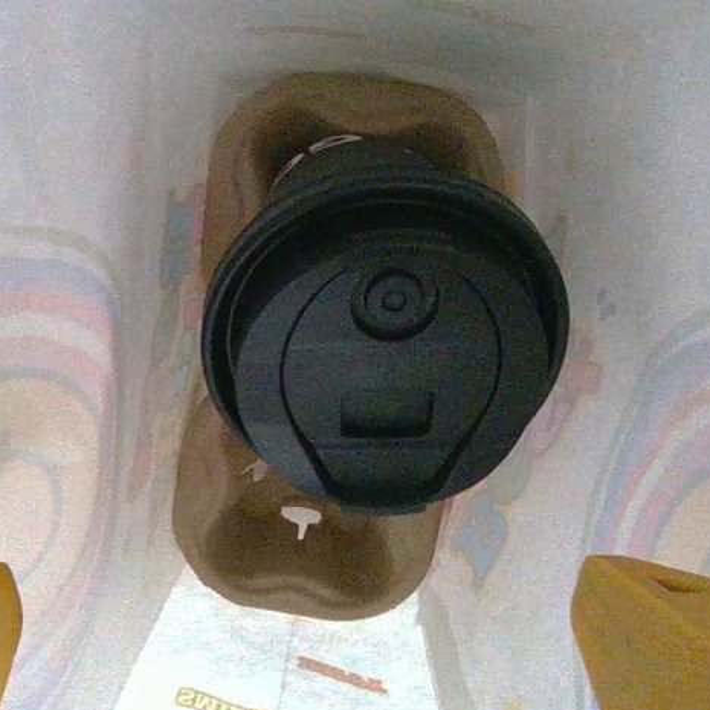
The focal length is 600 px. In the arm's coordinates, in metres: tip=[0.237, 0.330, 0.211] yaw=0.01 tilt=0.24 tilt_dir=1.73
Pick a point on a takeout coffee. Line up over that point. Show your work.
Takeout coffee: at (384, 336)
Going straight down, the gripper lands at: (300, 462)
Error right in the picture ≈ 0.018 m
Error up in the picture ≈ 0.033 m
Picture right, in the arm's axes = (cos(yaw), sin(yaw)) = (cos(0.01), sin(0.01)) = (1.000, 0.010)
Picture up, in the arm's axes = (-sin(yaw), cos(yaw)) = (-0.010, 1.000)
Move = error right * picture right + error up * picture up = 0.018 * (1.000, 0.010) + 0.033 * (-0.010, 1.000) = (0.018, 0.033) m
Goal = tip + move = (0.237, 0.330) + (0.018, 0.033) = (0.255, 0.363) m
Distance to move = sqrt(0.018^2 + 0.033^2) = 0.038 m
Already lined up (within 0.02 m)? 0.038 >= 0.02, so no
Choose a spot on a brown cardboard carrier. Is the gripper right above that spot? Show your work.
Brown cardboard carrier: at (307, 558)
Going straight down, the gripper lands at: (300, 462)
Error right in the picture ≈ 0.000 m
Error up in the picture ≈ -0.088 m
Picture right, in the arm's axes = (cos(yaw), sin(yaw)) = (cos(0.01), sin(0.01)) = (1.000, 0.010)
Picture up, in the arm's axes = (-sin(yaw), cos(yaw)) = (-0.010, 1.000)
Move = error right * picture right + error up * picture up = 0.000 * (1.000, 0.010) + (-0.088) * (-0.010, 1.000) = (0.001, -0.088) m
Goal = tip + move = (0.237, 0.330) + (0.001, -0.088) = (0.238, 0.242) m
Distance to move = sqrt(0.001^2 + (-0.088)^2) = 0.088 m
Lined up (within 0.02 m)? 0.088 >= 0.02, so no
